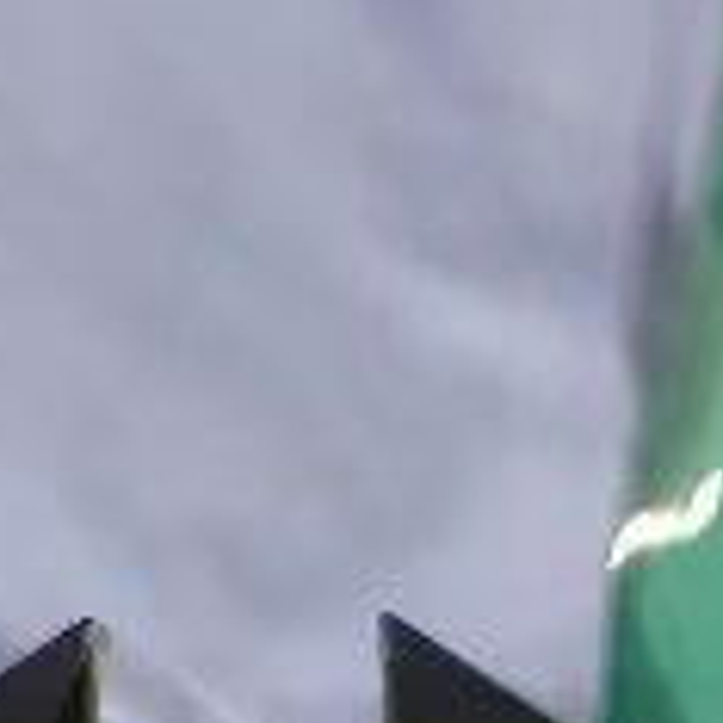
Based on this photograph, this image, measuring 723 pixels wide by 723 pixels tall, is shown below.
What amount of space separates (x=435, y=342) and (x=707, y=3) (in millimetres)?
75

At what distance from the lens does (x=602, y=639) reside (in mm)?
289

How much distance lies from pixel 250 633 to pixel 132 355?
69 mm

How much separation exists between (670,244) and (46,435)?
0.135 metres

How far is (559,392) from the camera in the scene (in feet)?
0.890

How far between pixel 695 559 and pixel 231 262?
0.344 ft

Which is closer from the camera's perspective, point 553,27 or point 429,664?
point 429,664

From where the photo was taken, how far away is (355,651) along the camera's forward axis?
0.305 meters

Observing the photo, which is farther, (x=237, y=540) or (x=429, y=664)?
(x=237, y=540)

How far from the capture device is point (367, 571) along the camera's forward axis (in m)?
0.296

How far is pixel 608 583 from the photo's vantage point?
28.4 centimetres

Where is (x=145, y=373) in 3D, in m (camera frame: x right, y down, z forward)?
(-0.045, 0.002, 0.292)

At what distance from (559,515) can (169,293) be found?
88 mm

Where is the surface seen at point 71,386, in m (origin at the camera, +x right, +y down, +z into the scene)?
(-0.062, 0.005, 0.297)

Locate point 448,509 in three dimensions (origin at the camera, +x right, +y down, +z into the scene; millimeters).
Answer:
(17, 30, 286)

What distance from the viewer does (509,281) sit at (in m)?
0.265

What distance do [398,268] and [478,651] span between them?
8.4 centimetres

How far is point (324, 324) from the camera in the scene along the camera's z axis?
278 millimetres

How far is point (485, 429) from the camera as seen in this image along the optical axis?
27.8 cm

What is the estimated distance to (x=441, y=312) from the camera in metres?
0.271

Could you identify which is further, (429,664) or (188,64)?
(188,64)
